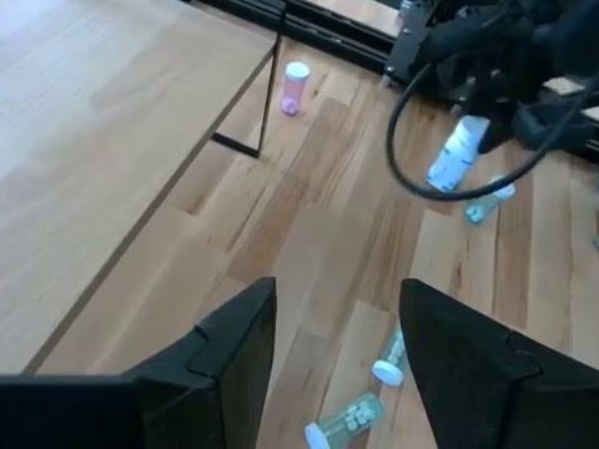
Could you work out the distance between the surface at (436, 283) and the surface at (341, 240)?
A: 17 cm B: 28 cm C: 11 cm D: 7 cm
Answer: C
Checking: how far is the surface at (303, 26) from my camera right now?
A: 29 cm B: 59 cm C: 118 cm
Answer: B
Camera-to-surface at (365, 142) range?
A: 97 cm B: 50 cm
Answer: B
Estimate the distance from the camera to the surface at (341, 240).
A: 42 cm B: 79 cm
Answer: A
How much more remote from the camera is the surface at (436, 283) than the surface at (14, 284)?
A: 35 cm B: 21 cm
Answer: B
